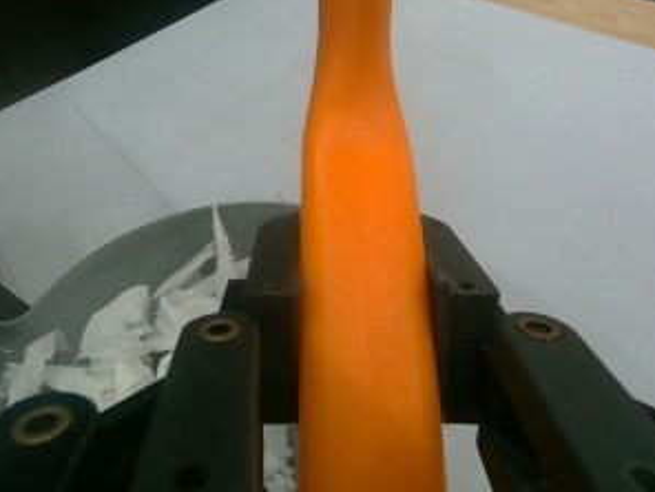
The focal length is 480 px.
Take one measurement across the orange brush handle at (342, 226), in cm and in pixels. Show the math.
True size: about 2.2 cm
Edge pixels: (302, 226), (419, 226)
Size in the image = 419 - 302 = 117 px
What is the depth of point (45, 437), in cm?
5.5
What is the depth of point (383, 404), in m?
0.07
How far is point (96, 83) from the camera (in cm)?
38.9
